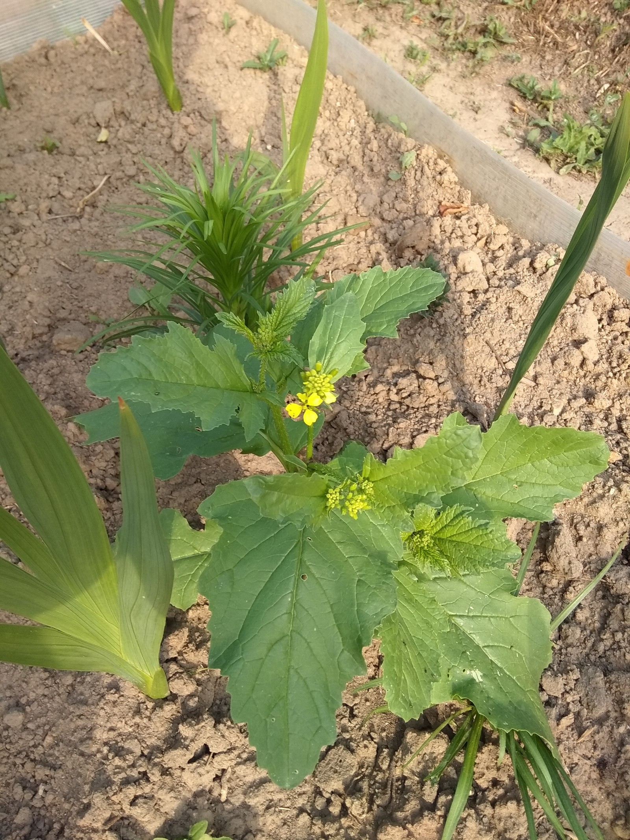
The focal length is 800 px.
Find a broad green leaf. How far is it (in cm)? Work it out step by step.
Position in the image: (292, 620)
Edges: (287, 786), (295, 527)
Size in pixels = √((295 − 287)² + (786 − 527)²) = 259 px
True size ≈ 15.6 cm
Distance = focal length × true size ÷ size in pixels = 800 × 15.6 ÷ 259 = 48.2 cm
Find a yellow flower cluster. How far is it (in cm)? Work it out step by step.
Position in the image: (312, 394)
Edges: (296, 419), (331, 370)
Size in pixels = √((331 − 296)² + (419 − 370)²) = 60 px
True size ≈ 3.5 cm
Distance = focal length × true size ÷ size in pixels = 800 × 3.5 ÷ 60 = 46.7 cm
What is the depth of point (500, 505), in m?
0.542
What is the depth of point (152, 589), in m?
0.480
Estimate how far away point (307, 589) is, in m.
0.483
